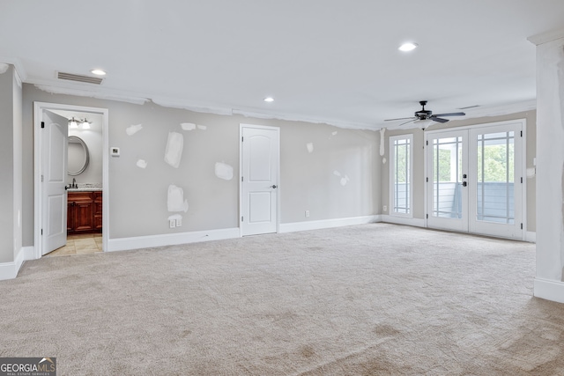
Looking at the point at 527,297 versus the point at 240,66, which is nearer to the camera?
the point at 527,297

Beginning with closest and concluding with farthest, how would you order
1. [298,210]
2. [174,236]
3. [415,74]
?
[415,74]
[174,236]
[298,210]

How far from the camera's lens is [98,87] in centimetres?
465

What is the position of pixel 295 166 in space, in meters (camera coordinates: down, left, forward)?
(-0.43, -0.27, 6.78)

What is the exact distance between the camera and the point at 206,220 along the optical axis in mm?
5699

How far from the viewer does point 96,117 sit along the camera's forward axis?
711 centimetres

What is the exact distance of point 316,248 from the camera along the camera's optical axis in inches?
201

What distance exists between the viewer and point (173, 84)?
4.59 metres

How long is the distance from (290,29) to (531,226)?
17.5ft

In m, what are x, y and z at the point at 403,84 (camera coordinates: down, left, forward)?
(-1.40, -1.64, 4.55)

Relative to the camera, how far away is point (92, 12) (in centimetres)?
257

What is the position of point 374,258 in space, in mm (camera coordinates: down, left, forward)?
(935, -1233, 4473)

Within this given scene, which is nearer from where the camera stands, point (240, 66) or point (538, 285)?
point (538, 285)

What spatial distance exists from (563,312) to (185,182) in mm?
4843

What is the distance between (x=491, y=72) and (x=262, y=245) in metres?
3.87

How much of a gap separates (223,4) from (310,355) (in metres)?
2.43

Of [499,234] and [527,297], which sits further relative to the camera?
[499,234]

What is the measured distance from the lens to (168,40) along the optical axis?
3.09 metres

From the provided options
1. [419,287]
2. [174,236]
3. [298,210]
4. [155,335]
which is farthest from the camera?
[298,210]

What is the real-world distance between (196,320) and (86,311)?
94 centimetres

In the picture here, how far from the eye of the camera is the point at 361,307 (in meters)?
2.76

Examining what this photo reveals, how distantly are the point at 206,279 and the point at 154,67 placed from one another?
246cm

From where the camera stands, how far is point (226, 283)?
3428 millimetres
